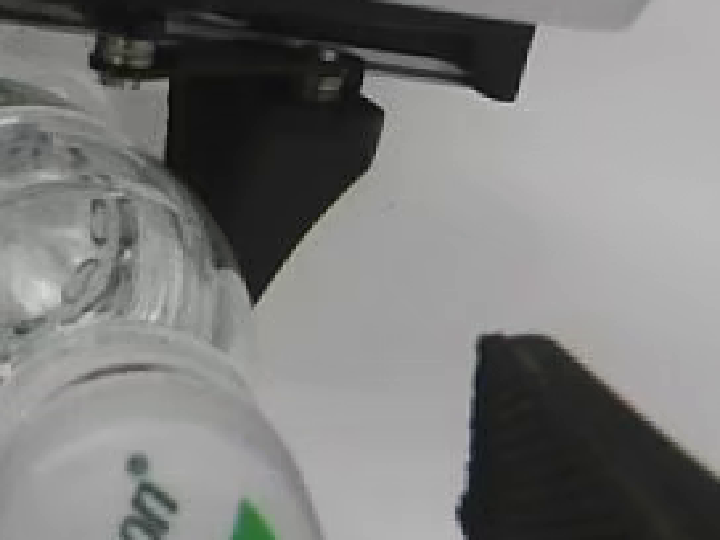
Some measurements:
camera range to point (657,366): 12.9 inches
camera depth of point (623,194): 12.4 inches
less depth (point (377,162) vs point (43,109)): point (43,109)
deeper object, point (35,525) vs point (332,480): point (332,480)
